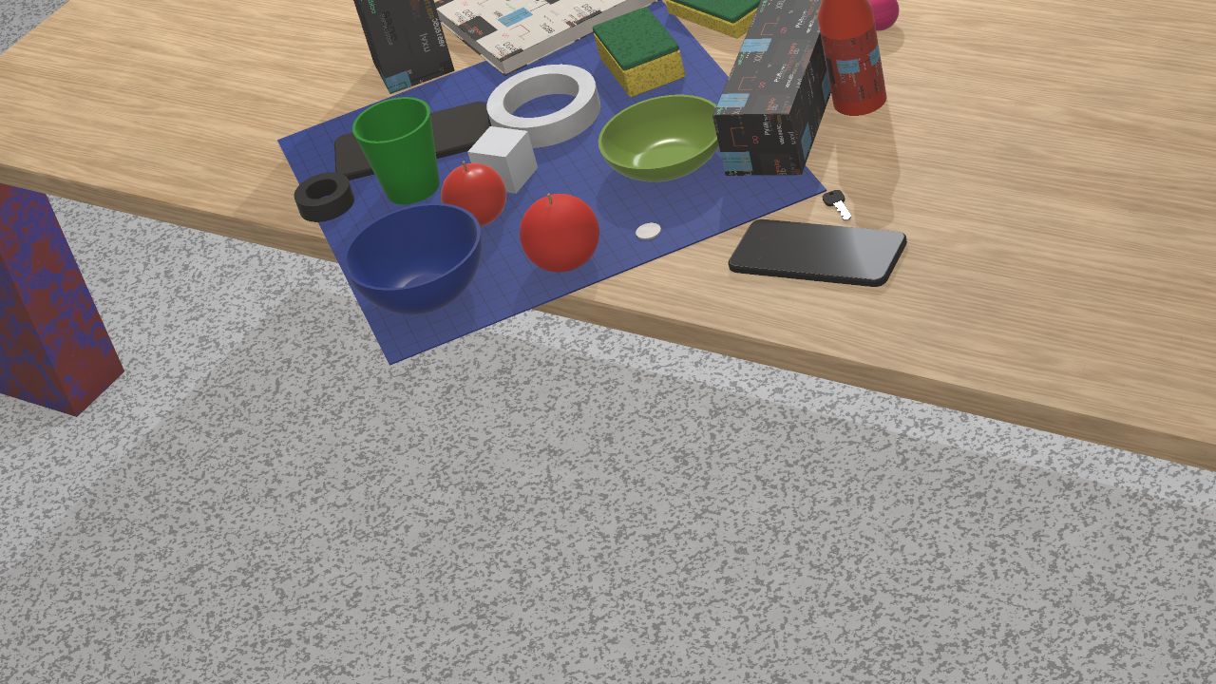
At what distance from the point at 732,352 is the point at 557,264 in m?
0.183

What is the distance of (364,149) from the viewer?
2.166 m

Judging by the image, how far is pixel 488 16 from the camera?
2.408 metres

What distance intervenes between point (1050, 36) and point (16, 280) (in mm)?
1673

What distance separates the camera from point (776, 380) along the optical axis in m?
3.164

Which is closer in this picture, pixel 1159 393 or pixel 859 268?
pixel 1159 393

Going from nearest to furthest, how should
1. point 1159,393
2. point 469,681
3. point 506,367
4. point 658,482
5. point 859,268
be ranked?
1. point 1159,393
2. point 859,268
3. point 469,681
4. point 658,482
5. point 506,367

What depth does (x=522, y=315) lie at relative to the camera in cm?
340.0

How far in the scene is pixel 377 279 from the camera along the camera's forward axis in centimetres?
208.7

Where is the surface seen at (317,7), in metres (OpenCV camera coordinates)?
(-0.319, -0.368, 2.545)

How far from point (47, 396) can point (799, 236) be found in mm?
1749

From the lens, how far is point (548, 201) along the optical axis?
6.681 feet

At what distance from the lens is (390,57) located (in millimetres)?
2344

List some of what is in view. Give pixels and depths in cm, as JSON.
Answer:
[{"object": "phone", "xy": [818, 253], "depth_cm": 199.4}]

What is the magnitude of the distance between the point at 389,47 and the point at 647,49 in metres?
0.273

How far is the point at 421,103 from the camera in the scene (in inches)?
86.00

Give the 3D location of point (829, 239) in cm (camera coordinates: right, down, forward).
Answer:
(19.2, -8.8, 200.5)

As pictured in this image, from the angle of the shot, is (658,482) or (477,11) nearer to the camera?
(477,11)
